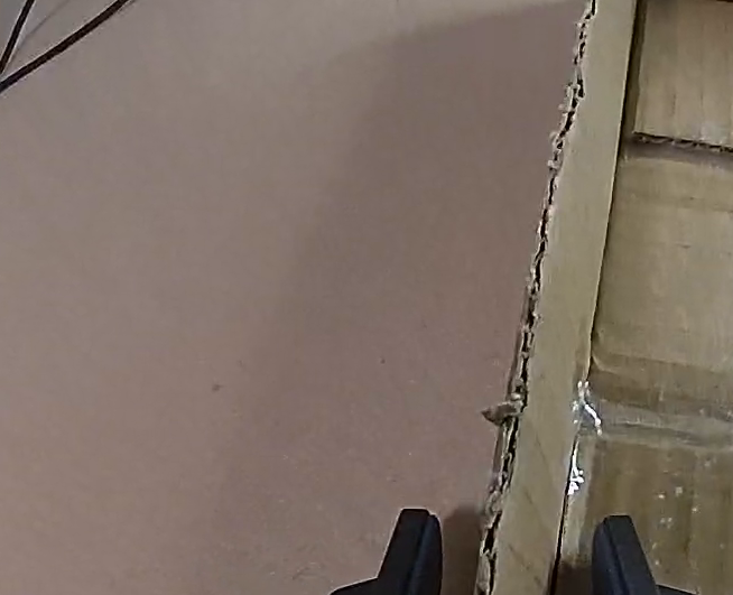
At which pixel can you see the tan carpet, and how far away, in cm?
(121,315), 18.8 cm

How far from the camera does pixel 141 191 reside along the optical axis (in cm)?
21.3

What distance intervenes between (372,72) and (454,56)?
27 mm

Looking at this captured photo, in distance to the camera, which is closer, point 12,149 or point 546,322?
point 546,322

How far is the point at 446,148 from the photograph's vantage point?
192 millimetres

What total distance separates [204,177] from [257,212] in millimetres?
27

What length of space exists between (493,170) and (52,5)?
27.0 centimetres

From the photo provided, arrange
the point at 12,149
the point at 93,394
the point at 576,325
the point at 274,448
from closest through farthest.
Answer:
the point at 576,325
the point at 274,448
the point at 93,394
the point at 12,149

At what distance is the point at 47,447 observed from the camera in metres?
0.171

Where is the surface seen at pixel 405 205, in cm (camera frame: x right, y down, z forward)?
(1.0, -2.5, 18.4)

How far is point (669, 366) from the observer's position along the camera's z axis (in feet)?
0.457

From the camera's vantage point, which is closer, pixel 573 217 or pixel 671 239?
pixel 573 217

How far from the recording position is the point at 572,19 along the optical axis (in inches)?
8.40

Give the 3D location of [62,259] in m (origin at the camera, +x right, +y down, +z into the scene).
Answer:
(-0.098, -0.013, 0.206)

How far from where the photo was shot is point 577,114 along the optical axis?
0.112 m

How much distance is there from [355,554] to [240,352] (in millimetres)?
59

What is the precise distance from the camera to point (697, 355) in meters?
0.139

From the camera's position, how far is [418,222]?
0.590ft
